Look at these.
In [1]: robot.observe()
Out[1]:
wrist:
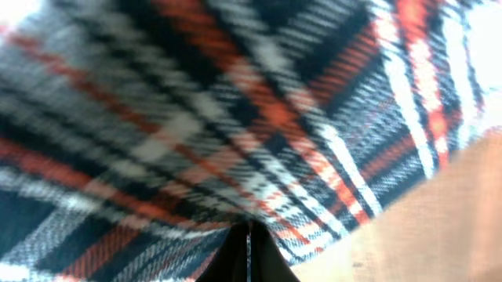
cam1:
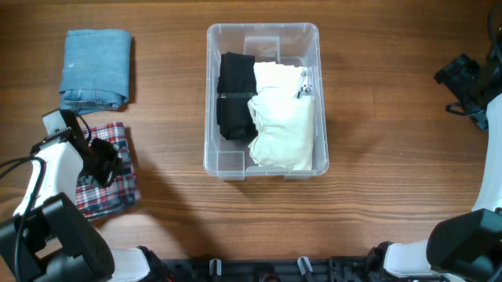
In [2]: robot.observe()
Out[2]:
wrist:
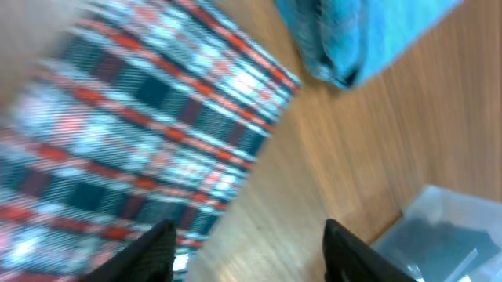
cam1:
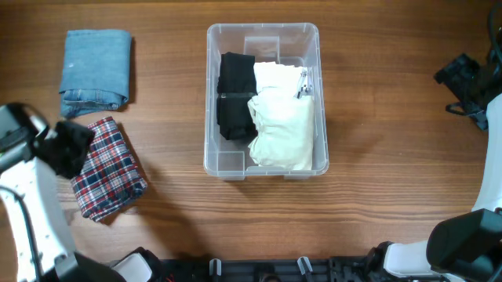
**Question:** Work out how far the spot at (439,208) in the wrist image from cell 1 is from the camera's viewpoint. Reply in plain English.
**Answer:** Seen from the camera, the spot at (439,208) in the wrist image from cell 1 lies at a depth of 15.7 cm.

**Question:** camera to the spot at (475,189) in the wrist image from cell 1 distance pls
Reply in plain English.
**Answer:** The camera's distance to the spot at (475,189) in the wrist image from cell 1 comes out to 15.6 cm.

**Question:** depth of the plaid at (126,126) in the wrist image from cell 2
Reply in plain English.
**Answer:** The plaid at (126,126) in the wrist image from cell 2 lies at roughly 15.0 cm from the camera.

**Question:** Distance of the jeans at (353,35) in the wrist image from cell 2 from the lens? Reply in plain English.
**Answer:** The z-distance from the camera to the jeans at (353,35) in the wrist image from cell 2 is 20.6 cm.

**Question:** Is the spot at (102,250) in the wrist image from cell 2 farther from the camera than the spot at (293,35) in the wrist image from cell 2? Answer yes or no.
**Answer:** no

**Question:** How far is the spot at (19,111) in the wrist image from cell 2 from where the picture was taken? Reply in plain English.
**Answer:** Along the camera's viewing axis, the spot at (19,111) in the wrist image from cell 2 is 12.8 cm out.

